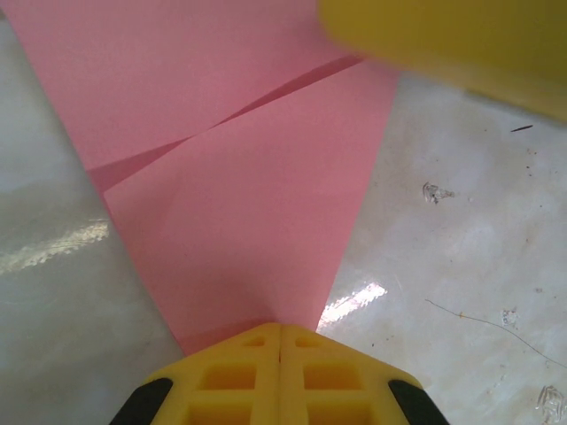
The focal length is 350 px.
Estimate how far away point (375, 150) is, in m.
0.10
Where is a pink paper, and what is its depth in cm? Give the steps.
Location: (235, 223)
Opposite edges: (240, 116), (324, 301)
Span in pixels = √((324 − 240)² + (301 − 116)²) = 203 px
True span ≈ 5.6 cm
Depth = focal length × true span / span in pixels = 350 × 5.6 / 203 = 9.7 cm
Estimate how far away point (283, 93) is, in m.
0.09
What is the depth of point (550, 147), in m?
0.12
